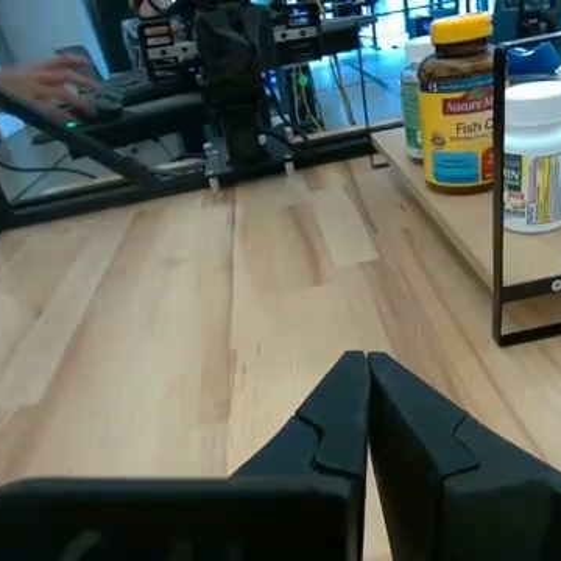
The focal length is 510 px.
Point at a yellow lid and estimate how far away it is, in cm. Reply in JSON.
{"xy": [462, 28], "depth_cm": 38.1}
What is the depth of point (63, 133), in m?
0.649
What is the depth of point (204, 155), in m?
0.777
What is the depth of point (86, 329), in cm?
43.6
